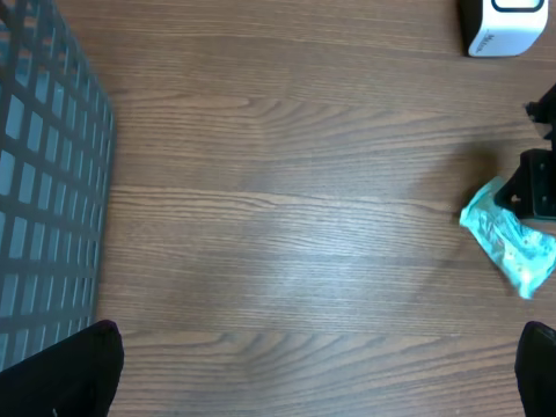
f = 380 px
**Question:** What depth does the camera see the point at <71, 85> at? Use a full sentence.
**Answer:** The photo places the point at <71, 85> at a depth of 32.9cm.

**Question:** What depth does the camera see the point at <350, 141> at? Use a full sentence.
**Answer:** The photo places the point at <350, 141> at a depth of 47.1cm.

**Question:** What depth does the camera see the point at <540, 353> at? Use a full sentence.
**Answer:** The photo places the point at <540, 353> at a depth of 7.5cm.

